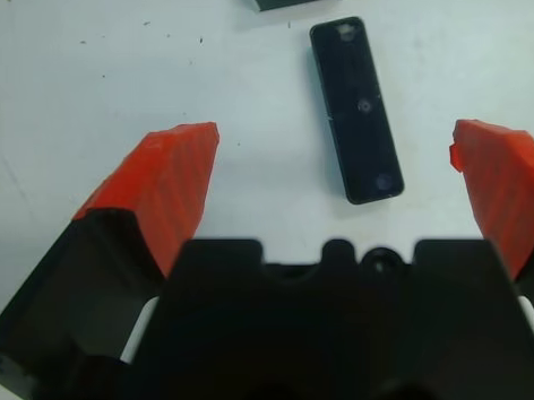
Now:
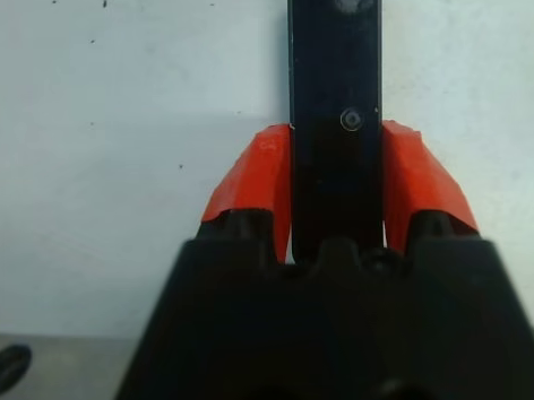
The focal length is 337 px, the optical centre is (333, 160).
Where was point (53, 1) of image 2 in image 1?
[167, 36]
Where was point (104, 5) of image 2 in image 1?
[200, 41]
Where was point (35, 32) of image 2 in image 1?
[155, 54]
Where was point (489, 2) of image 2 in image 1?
[448, 49]
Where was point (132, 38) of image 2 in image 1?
[217, 62]
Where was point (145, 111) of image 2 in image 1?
[220, 108]
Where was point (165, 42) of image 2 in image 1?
[237, 65]
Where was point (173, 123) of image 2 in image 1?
[237, 116]
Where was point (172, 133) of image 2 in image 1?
[236, 123]
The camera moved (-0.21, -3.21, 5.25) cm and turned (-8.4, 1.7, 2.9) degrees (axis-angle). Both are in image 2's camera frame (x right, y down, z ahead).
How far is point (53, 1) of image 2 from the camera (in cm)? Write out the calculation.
Same point in image 1: (167, 36)
Lens distortion: small
Corrected for the turn = (167, 36) rotated by (8.4, -1.7, -2.9) degrees = (135, -16)
Shift in x = 135 − 53 = 82 px
Pixels from centre = 135 − 333 = -198 px
Depth = (focal length × move right − pixels from centre × move ahead) ÷ shift = (337 × (-0.21) − (-198) × 5.25) ÷ 82 = (-70.77 − (-1039.5)) ÷ 82 = 968.73 ÷ 82 = 11.8 cm
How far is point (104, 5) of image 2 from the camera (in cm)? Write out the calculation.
Same point in image 1: (200, 41)
Lens distortion: small
Corrected for the turn = (200, 41) rotated by (8.4, -1.7, -2.9) degrees = (171, -12)
Shift in x = 171 − 104 = 67 px
Pixels from centre = 171 − 333 = -162 px
Depth = (focal length × move right − pixels from centre × move ahead) ÷ shift = (337 × (-0.21) − (-162) × 5.25) ÷ 67 = (-70.77 − (-850.5)) ÷ 67 = 779.73 ÷ 67 = 11.6 cm
